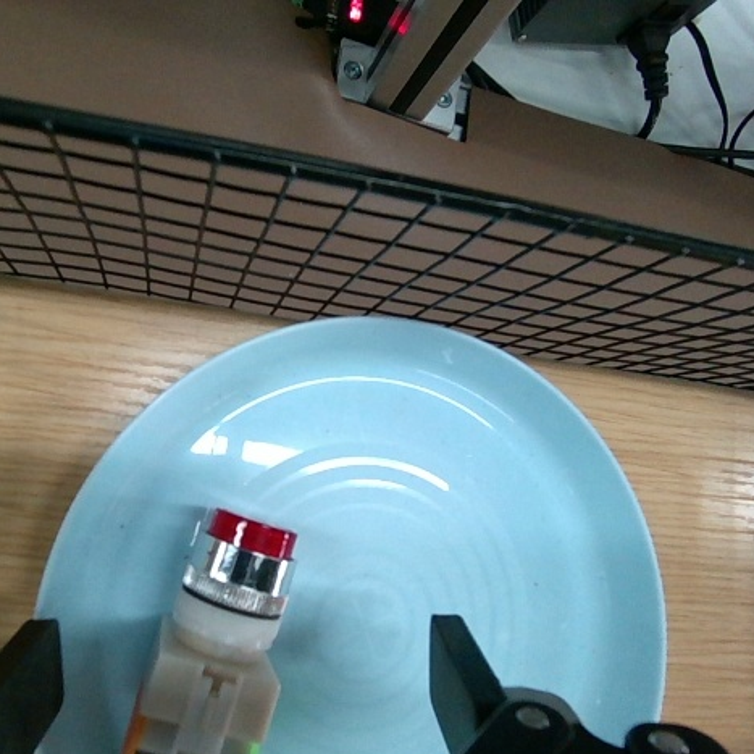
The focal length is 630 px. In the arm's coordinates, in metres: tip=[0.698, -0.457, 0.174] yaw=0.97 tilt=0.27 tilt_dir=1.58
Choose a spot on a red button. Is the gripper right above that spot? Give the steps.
Red button: pixel (225, 620)
Spot straight below the gripper: (248, 630)
Gap right in the picture ≈ -0.006 m
Gap up in the picture ≈ 0.005 m
Picture right, in the arm's axes = (cos(yaw), sin(yaw)) = (cos(0.97), sin(0.97)) = (0.565, 0.825)
Picture up, in the arm's axes = (-sin(yaw), cos(yaw)) = (-0.825, 0.565)
Move = gap right · picture right + gap up · picture up = -0.006 · (0.565, 0.825) + 0.005 · (-0.825, 0.565) = (-0.008, -0.002) m
Target = tip + move = (0.698, -0.457) + (-0.008, -0.002) = (0.690, -0.459) m
Distance to move = √((-0.008)² + (-0.002)²) = 0.008 m
Lined up (within 0.02 m)? 0.008 < 0.02, so yes
